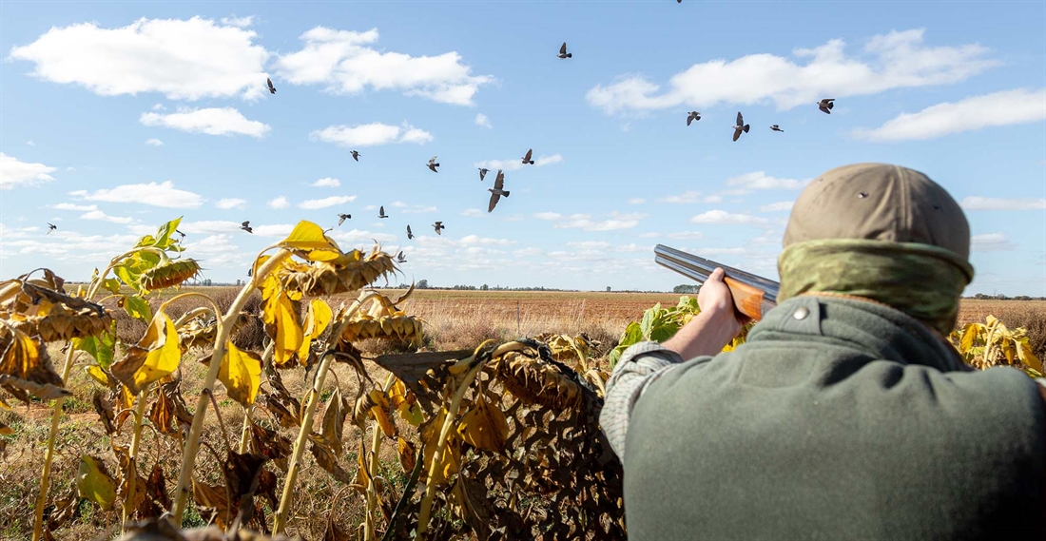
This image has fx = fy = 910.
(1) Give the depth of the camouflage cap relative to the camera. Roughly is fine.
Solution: About 970 mm.
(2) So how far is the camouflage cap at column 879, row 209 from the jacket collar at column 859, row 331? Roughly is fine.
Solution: About 139 mm.
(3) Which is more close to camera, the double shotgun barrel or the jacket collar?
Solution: The jacket collar.
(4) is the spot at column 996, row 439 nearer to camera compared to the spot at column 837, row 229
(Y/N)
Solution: Y.
